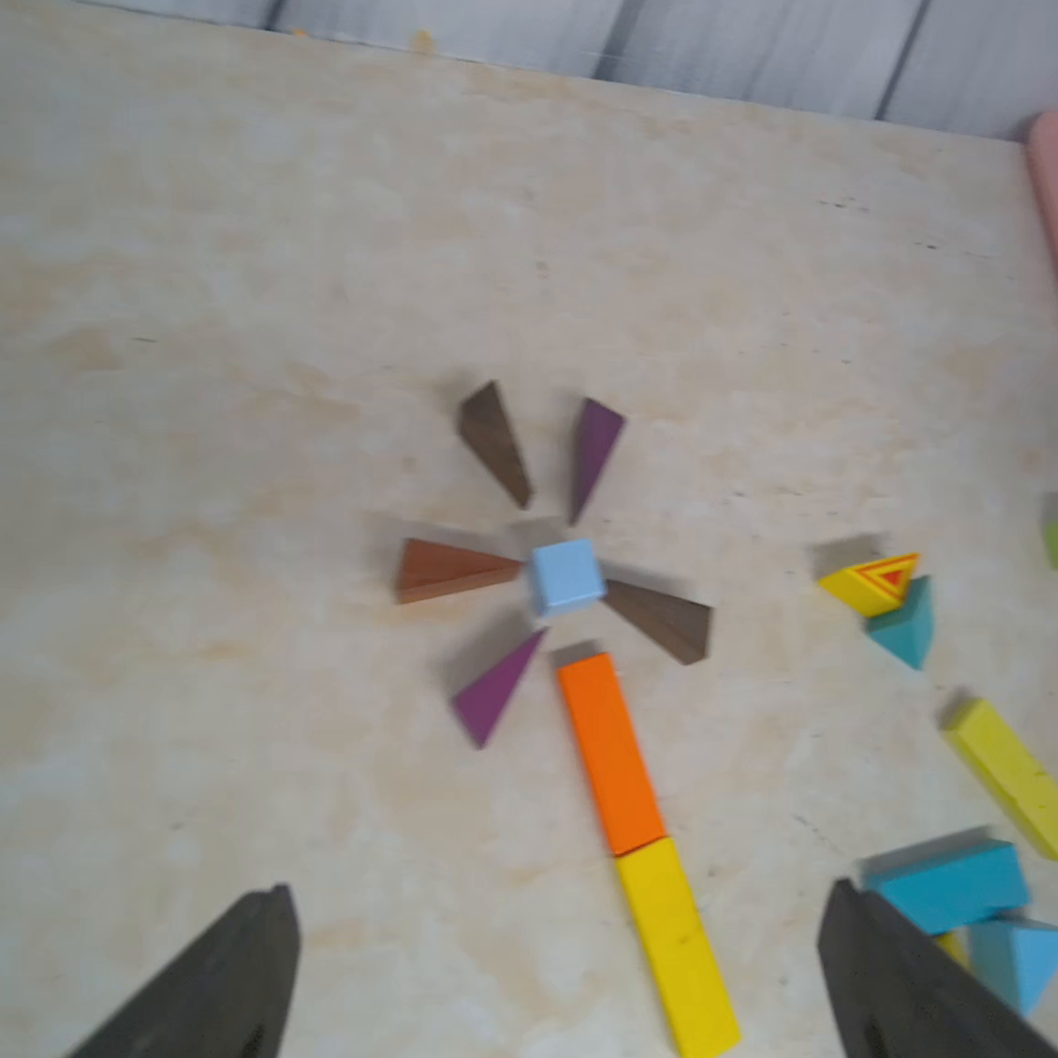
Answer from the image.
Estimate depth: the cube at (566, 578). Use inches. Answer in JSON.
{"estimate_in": 12.1}
